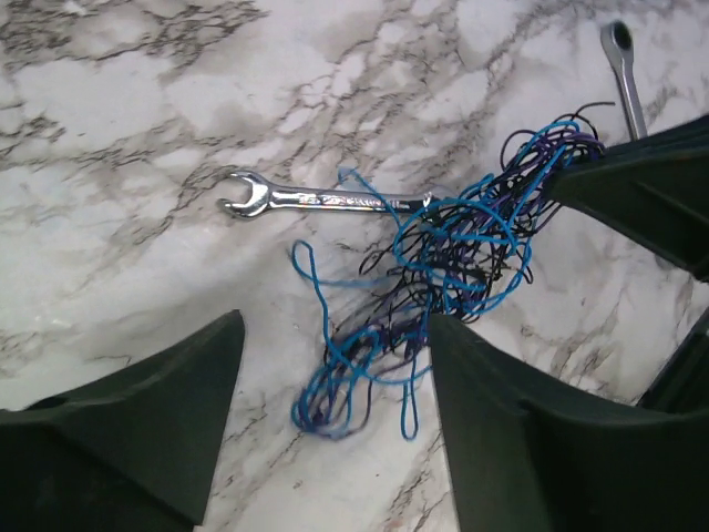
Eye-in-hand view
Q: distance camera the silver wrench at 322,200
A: Somewhere near 24.0 centimetres.
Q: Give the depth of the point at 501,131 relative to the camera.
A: I'd estimate 31.5 centimetres.
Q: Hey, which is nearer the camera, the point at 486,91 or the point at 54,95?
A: Should be the point at 54,95.
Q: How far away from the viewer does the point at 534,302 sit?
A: Maybe 31.6 centimetres.
